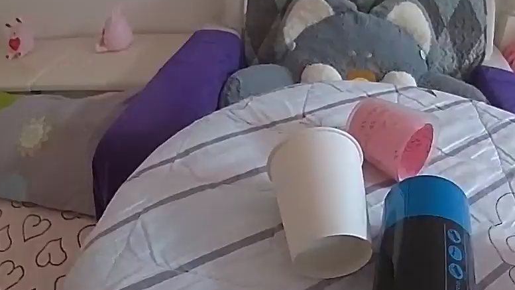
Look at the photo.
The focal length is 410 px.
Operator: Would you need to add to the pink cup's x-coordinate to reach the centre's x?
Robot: no
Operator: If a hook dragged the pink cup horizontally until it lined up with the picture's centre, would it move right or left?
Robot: left
